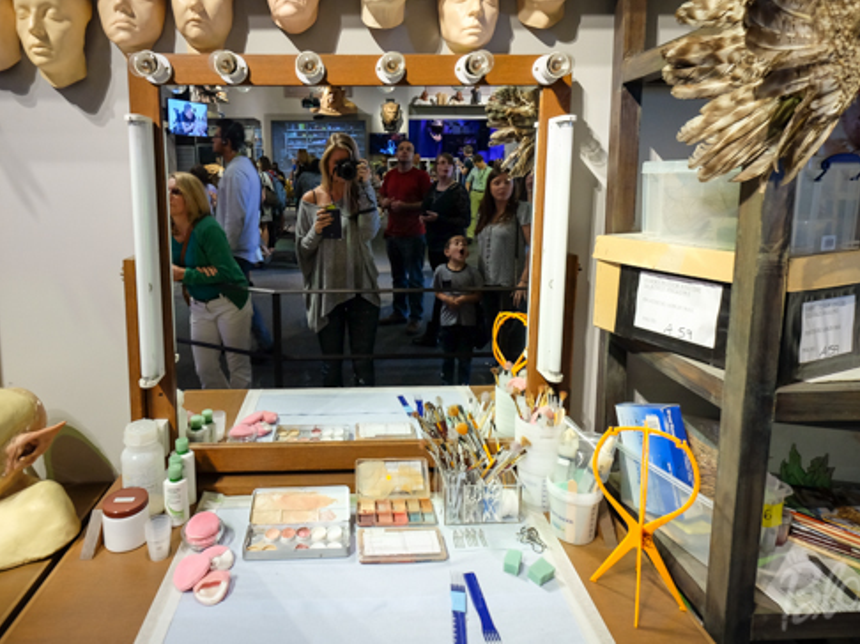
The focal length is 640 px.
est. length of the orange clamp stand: 31.8 cm
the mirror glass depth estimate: 130.5 cm
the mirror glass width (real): 72.7 cm
